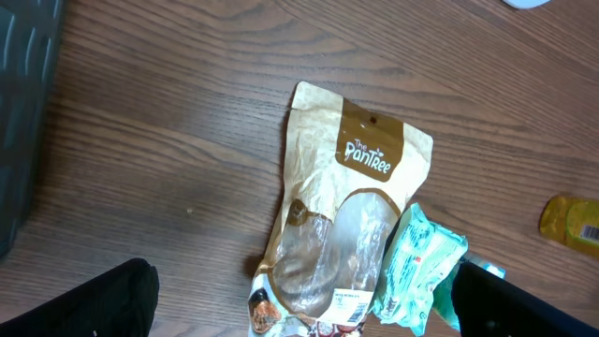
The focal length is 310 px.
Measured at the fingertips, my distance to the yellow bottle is 410 mm.
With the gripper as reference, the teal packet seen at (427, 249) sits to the right.
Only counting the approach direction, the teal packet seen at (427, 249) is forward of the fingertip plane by 160 mm.
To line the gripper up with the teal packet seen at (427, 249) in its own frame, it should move 124 mm to the right and 128 mm down.
